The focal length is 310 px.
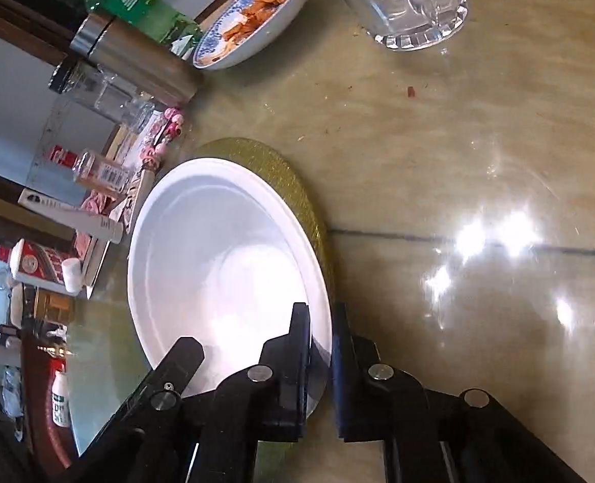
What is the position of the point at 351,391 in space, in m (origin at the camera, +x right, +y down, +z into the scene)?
(0.014, 0.041, 0.077)

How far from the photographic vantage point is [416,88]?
7.53 inches

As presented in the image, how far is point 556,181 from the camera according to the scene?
0.123m

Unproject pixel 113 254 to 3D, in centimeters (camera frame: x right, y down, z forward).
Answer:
(-26.6, 2.0, 39.7)

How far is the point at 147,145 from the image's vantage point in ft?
1.278

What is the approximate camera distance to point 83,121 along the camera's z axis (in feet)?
4.345

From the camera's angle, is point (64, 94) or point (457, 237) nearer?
point (457, 237)

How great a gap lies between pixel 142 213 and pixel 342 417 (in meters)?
0.144

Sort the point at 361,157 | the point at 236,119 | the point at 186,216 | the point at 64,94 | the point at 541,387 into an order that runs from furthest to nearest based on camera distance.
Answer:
the point at 64,94 → the point at 236,119 → the point at 361,157 → the point at 186,216 → the point at 541,387

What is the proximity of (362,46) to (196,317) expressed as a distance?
0.253 meters

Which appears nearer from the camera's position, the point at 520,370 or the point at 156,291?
the point at 520,370

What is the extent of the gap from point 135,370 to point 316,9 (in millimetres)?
452

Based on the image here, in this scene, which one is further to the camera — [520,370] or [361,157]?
[361,157]

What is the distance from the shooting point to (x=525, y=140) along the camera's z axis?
0.138m

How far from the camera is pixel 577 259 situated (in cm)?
10.9

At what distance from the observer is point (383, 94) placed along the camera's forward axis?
0.679 ft

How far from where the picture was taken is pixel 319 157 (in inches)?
8.98

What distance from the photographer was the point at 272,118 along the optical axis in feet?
0.900

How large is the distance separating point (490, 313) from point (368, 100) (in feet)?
0.560

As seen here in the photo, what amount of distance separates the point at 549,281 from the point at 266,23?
0.308m

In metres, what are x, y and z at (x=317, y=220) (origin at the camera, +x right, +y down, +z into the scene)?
(0.012, -0.013, 0.197)

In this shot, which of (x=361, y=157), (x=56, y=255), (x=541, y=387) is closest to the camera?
(x=541, y=387)

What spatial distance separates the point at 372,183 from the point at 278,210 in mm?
99
